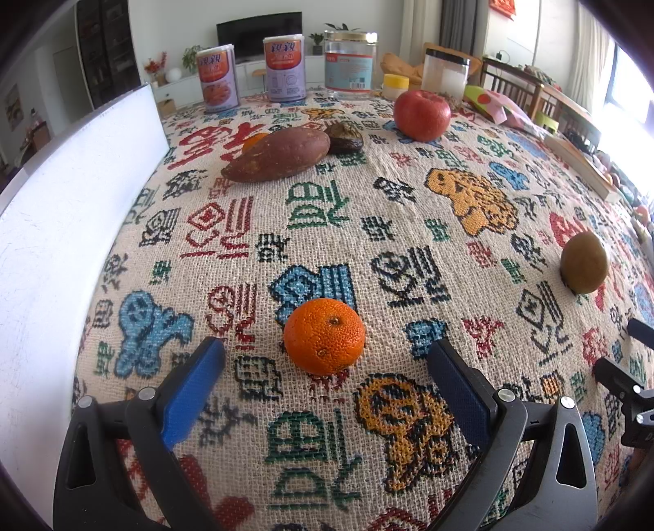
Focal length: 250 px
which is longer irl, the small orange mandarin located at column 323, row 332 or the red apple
red apple

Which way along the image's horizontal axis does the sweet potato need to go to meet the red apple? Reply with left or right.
right

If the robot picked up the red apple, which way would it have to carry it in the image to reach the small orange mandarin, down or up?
down

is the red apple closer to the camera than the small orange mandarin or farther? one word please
farther

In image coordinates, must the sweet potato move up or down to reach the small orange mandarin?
down

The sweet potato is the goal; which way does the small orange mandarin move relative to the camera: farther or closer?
farther

